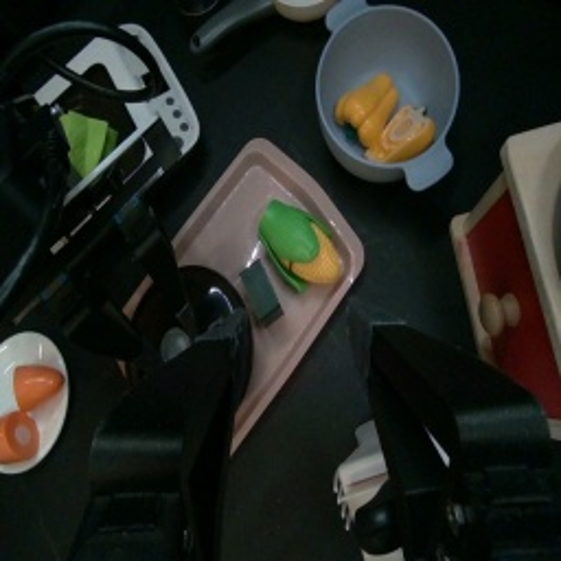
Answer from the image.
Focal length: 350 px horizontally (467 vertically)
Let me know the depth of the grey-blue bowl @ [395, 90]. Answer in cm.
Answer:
about 32.9 centimeters
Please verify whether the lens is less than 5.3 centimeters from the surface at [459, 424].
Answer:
no
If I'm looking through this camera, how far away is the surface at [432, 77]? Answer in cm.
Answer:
about 31.7 centimeters
